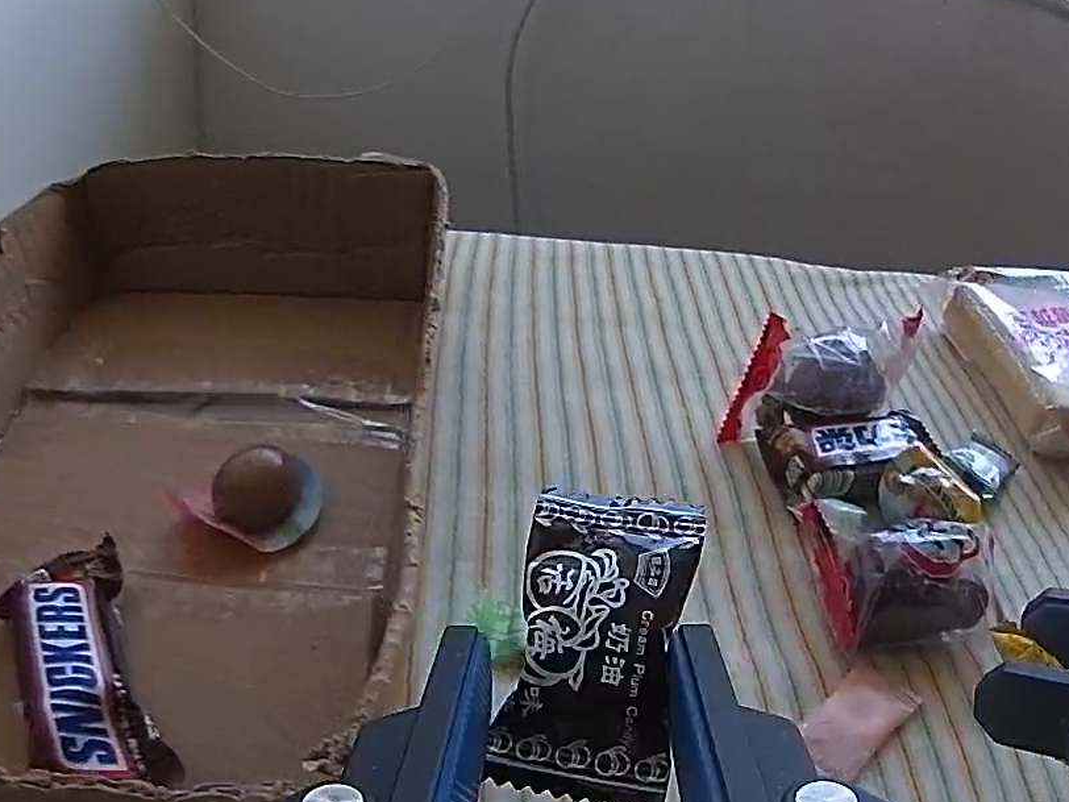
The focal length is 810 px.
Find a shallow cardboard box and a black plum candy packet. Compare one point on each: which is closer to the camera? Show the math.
Shallow cardboard box: pixel (279, 253), depth ≈ 32.1 cm
Black plum candy packet: pixel (599, 651), depth ≈ 12.0 cm
Depths: 12.0 < 32.1
Closer: black plum candy packet
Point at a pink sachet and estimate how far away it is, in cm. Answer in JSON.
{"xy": [856, 717], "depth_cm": 20.5}
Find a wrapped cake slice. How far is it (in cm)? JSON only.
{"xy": [1053, 365], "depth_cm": 32.0}
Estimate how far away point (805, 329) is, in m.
0.371
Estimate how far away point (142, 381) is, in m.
0.271
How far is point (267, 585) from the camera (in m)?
0.212
